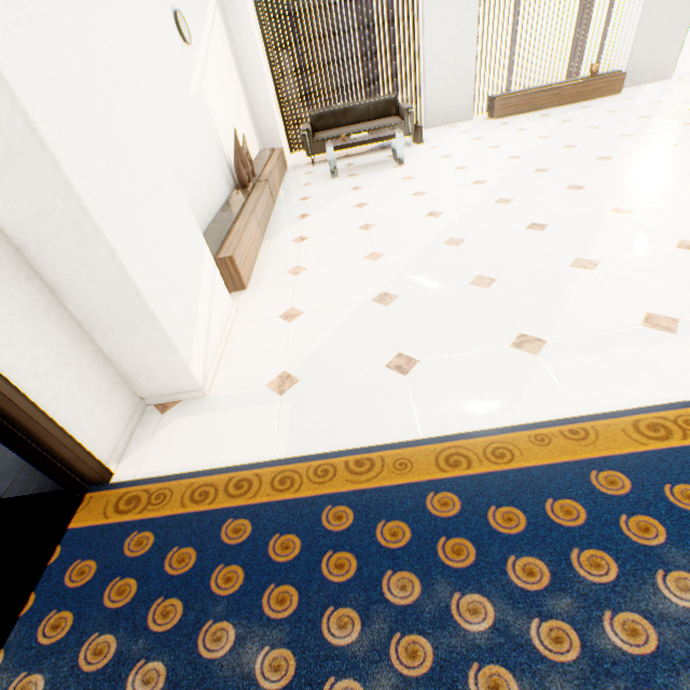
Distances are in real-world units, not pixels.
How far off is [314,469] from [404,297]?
1.52 m

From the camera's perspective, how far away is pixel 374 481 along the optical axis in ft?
5.09

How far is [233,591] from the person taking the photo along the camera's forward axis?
1312 millimetres

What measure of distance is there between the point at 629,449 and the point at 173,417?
233cm

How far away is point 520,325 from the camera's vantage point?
2188mm

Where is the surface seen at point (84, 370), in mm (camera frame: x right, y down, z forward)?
(-1349, 131, 1787)

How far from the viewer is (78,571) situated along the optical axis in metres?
1.47

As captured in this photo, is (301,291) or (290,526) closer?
(290,526)

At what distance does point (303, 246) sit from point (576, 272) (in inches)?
98.9

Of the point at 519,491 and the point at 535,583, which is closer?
the point at 535,583

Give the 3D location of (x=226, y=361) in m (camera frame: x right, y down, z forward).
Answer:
(-0.83, 0.12, 2.41)

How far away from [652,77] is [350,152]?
6.33m

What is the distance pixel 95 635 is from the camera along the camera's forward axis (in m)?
1.28

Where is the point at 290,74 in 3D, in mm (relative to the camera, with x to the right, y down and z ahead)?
(-8088, -40119, 51250)

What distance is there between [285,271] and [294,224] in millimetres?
1222

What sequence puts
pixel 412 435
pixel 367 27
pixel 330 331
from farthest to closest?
pixel 367 27
pixel 330 331
pixel 412 435

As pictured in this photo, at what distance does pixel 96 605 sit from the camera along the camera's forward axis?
4.45ft

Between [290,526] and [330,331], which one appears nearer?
[290,526]

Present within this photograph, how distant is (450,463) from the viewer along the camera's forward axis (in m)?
1.56

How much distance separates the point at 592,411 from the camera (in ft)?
5.39

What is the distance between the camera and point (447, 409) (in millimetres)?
1793

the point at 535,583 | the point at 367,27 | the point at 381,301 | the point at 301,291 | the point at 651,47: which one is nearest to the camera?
the point at 535,583

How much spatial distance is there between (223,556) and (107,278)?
1.37 meters
